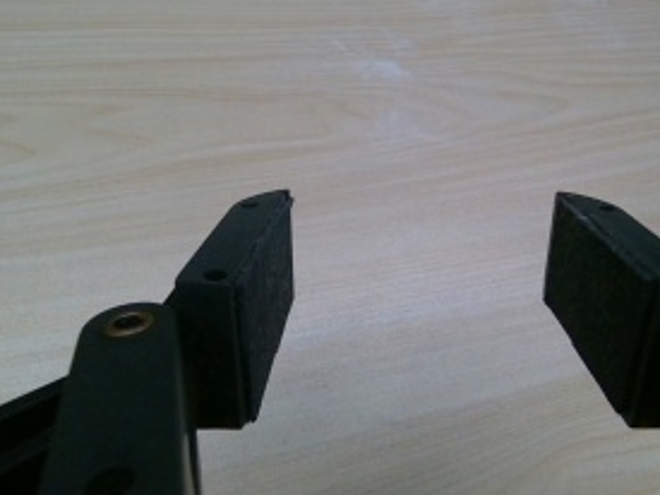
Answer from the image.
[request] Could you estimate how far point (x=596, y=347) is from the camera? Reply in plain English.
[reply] By my estimate, point (x=596, y=347) is 90 mm from the camera.
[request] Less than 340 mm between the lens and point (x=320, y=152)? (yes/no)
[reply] Yes.
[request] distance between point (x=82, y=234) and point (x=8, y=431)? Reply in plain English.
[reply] A string stretched from point (x=82, y=234) to point (x=8, y=431) would measure 131 mm.
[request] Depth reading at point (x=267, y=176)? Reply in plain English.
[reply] The photo places point (x=267, y=176) at a depth of 212 mm.
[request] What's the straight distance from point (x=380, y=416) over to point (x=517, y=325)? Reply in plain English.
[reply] The direct distance between point (x=380, y=416) and point (x=517, y=325) works out to 60 mm.
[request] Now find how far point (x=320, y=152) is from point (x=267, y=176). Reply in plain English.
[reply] The vector from point (x=267, y=176) to point (x=320, y=152) has a length of 26 mm.
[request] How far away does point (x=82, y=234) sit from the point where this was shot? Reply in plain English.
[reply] The distance between the lens and point (x=82, y=234) is 192 mm.
